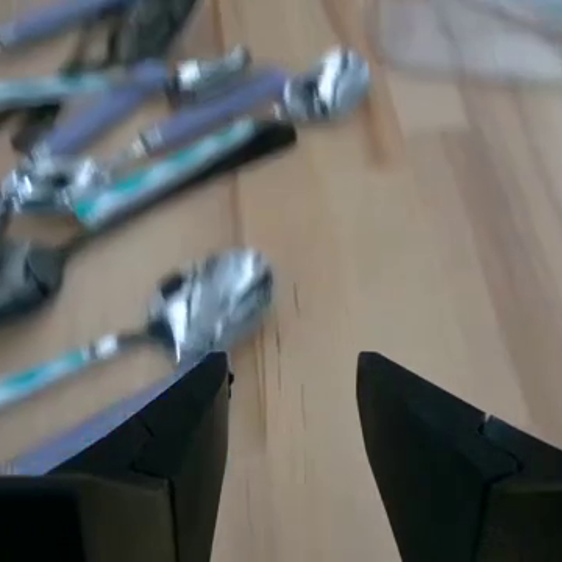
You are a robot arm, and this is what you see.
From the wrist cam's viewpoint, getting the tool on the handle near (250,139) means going up.
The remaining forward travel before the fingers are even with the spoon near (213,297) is 9.9 cm.
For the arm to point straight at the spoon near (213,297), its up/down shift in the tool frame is 2.4 cm down.
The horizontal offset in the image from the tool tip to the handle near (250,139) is 1.2 cm to the left.
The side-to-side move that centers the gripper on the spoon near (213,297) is 2.7 cm to the left.
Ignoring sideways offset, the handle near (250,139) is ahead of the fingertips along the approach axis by 17.9 cm.
